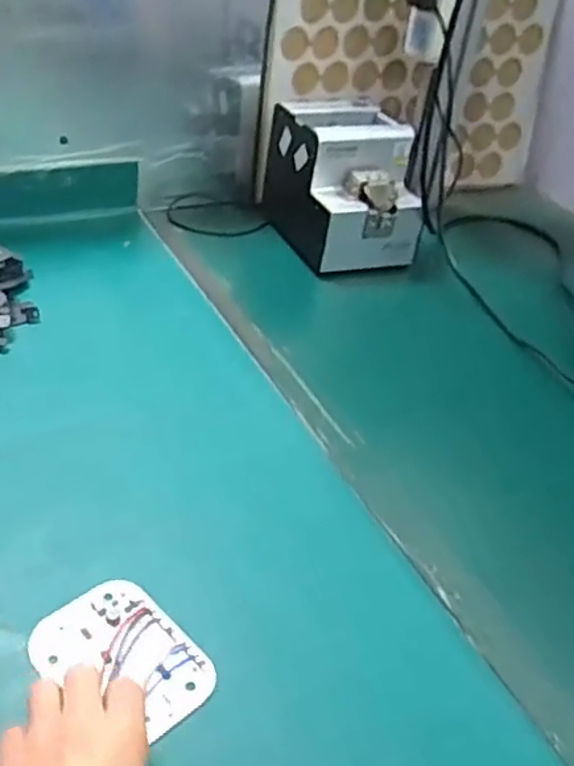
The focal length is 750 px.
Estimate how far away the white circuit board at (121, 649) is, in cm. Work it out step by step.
Edges: (65, 604), (180, 723)
Real size ≈ 10.0 cm
Size in pixels = √((180 − 65)² + (723 − 604)²) = 165 px
Distance from the camera = focal length × real size / size in pixels = 750 × 10.0 / 165 = 45.5 cm
